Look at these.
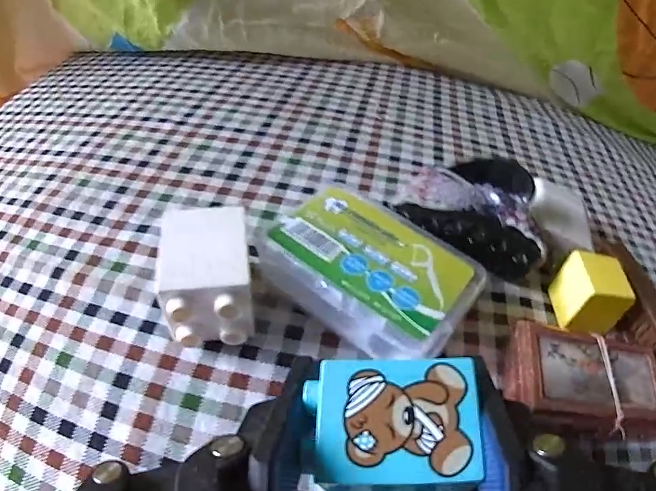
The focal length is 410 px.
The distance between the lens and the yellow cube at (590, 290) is 16.2 cm.
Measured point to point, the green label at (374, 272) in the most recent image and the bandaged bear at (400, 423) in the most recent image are 6.6 cm apart.
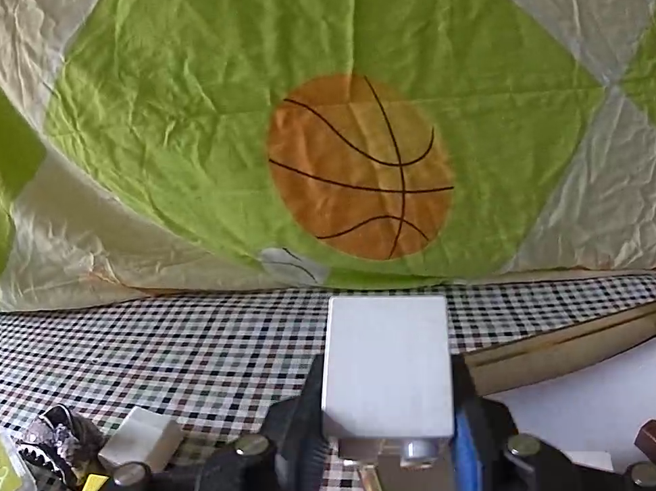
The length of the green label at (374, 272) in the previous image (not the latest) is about 7.1 cm.
